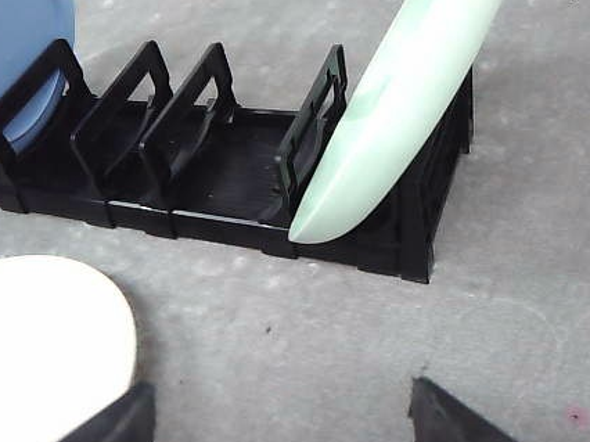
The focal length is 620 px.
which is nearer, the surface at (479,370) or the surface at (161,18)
The surface at (479,370) is in front.
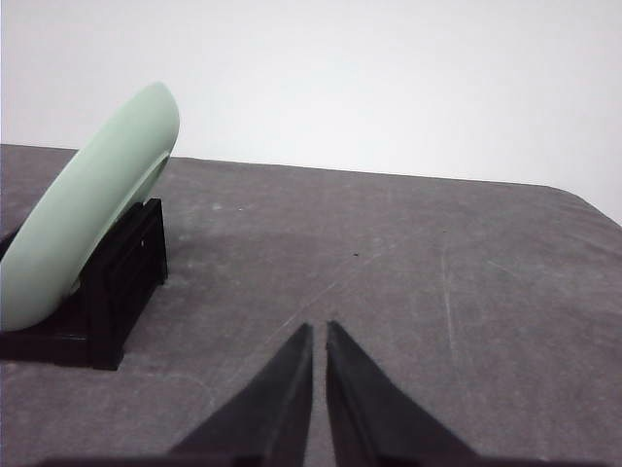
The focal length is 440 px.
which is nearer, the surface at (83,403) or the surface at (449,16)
The surface at (83,403) is in front.
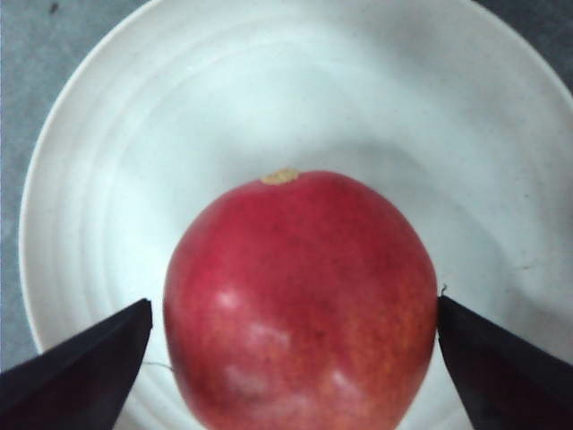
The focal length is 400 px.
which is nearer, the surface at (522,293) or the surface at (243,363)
The surface at (243,363) is in front.
